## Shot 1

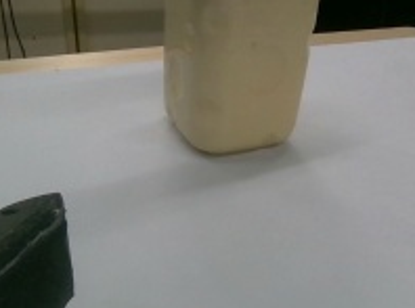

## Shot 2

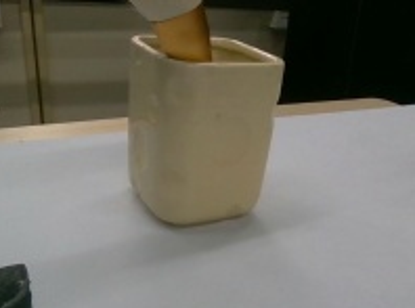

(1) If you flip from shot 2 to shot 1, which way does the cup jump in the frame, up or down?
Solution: up
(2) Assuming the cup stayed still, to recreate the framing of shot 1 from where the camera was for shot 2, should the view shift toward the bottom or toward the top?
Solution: toward the bottom
